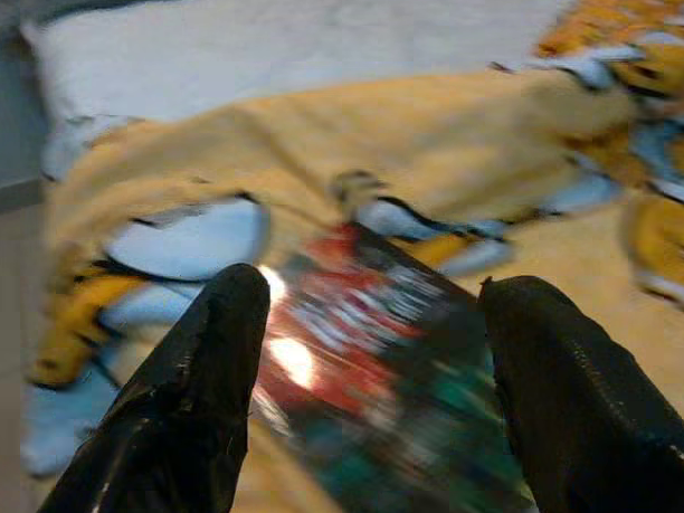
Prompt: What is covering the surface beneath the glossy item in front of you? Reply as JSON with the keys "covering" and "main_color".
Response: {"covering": "cartoon-patterned blanket", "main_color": "yellow"}

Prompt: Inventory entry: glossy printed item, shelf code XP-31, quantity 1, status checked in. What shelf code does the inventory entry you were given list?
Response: XP-31

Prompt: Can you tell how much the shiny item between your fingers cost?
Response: No, the photo can't show its price.

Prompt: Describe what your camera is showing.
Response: Two black gripper fingers are on either side of a glossy, flat item with red, dark and green printing, which lies on a yellow cartoon-patterned blanket with a white fabric surface behind it.

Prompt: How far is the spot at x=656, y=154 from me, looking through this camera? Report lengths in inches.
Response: around 17.2 inches

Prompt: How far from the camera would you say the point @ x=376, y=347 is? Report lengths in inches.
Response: around 10.3 inches

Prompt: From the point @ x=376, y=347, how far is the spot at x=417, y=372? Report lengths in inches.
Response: around 1.1 inches

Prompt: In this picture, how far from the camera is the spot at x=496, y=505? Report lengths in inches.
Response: around 7.9 inches

